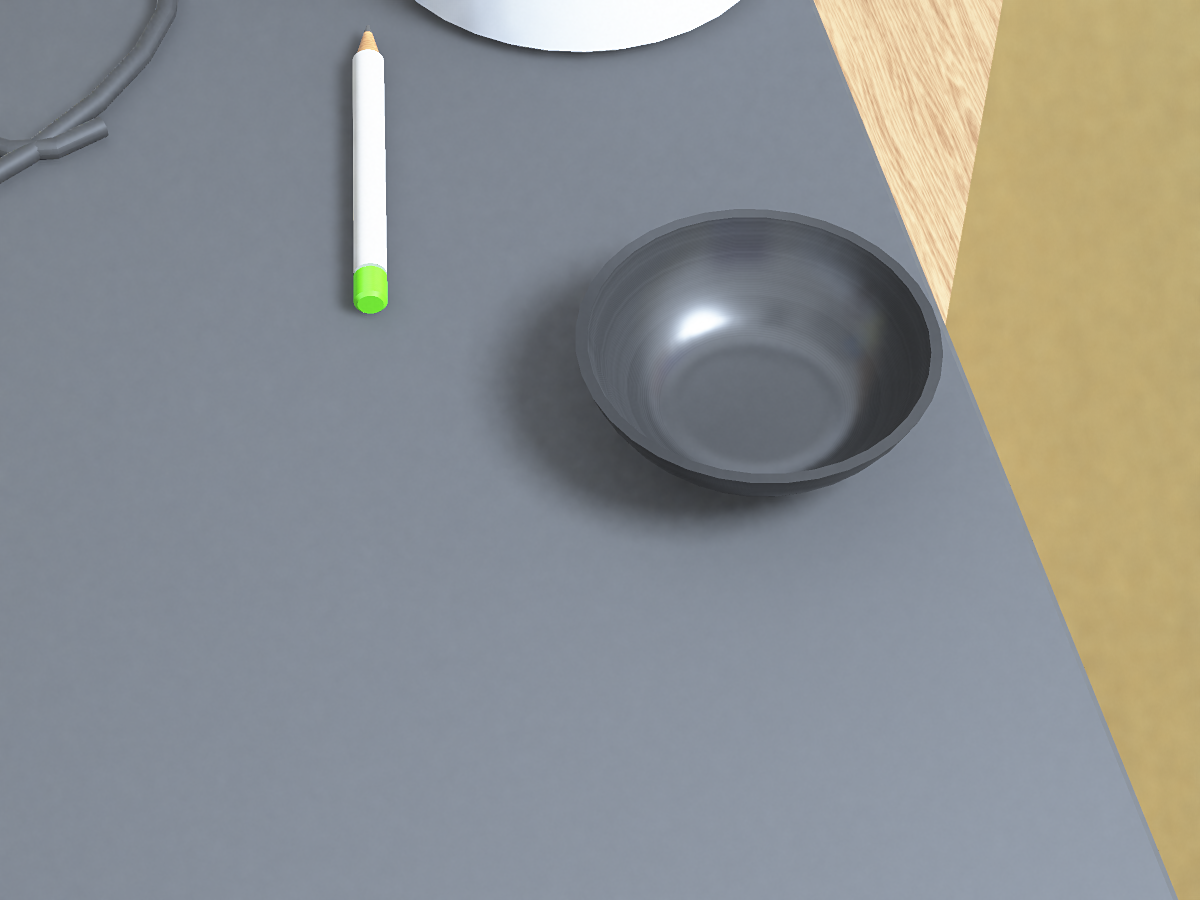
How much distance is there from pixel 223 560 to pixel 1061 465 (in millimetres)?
769

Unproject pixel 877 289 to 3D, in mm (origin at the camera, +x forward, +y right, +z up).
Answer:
(747, 72, 42)

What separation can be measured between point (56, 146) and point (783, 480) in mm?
238

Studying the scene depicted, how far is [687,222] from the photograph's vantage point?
75.2 cm

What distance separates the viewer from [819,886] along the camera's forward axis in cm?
65.8

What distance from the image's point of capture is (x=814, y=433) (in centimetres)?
73.9

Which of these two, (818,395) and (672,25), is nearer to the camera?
(818,395)

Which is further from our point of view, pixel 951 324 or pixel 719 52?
pixel 951 324

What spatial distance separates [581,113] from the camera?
0.819m

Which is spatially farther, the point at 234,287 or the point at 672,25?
the point at 672,25

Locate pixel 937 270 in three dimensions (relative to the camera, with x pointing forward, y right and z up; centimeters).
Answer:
(202.2, 23.8, 12.6)

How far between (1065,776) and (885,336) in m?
0.131

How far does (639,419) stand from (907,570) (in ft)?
0.258

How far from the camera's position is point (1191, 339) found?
1216 millimetres

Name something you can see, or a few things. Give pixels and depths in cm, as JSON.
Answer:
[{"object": "bowl", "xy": [758, 350], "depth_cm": 75.7}]

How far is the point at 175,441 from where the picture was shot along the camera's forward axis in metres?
0.737

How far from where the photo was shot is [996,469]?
29.07 inches

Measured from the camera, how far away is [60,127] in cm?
80.1
